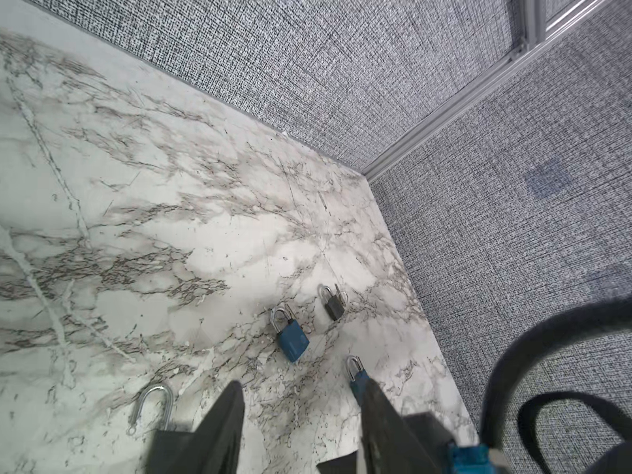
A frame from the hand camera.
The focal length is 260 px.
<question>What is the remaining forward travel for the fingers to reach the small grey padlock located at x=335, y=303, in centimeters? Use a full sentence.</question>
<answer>Along where the gripper points, the separation between its tips and the small grey padlock located at x=335, y=303 is 27.6 cm.</answer>
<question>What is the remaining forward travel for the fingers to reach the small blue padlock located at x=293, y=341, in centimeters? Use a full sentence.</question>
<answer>Along where the gripper points, the separation between its tips and the small blue padlock located at x=293, y=341 is 17.8 cm.</answer>
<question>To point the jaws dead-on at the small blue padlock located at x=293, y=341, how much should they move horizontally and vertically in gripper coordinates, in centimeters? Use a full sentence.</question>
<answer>Aligning the claw with the small blue padlock located at x=293, y=341 in the gripper's own frame takes 0.6 cm to the left and 15.8 cm down.</answer>
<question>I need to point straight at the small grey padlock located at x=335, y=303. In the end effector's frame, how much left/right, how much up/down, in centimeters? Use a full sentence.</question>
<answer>In the end effector's frame, pointing the fingers straight at the small grey padlock located at x=335, y=303 calls for a shift of 6.0 cm to the right and 18.2 cm down.</answer>
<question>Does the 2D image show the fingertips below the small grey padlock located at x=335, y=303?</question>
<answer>Yes.</answer>
